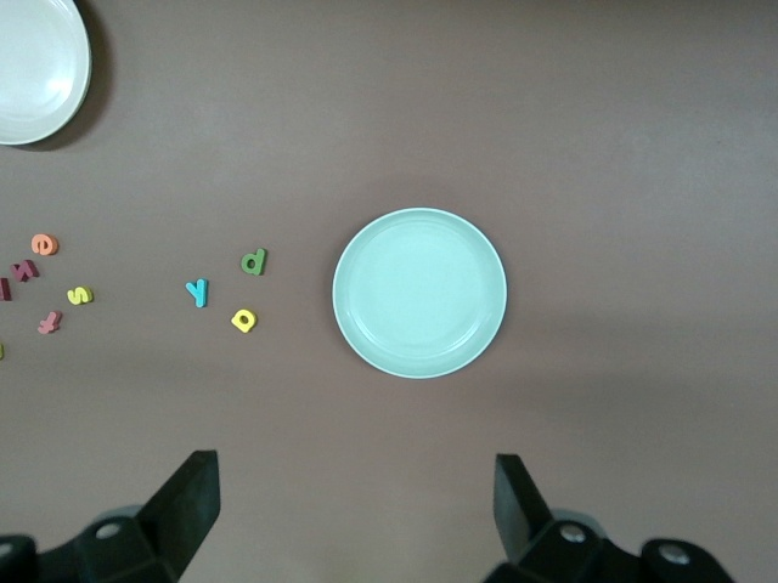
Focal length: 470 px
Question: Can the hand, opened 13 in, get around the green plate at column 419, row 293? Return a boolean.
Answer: True

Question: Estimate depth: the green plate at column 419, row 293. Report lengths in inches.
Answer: Around 22.0 in

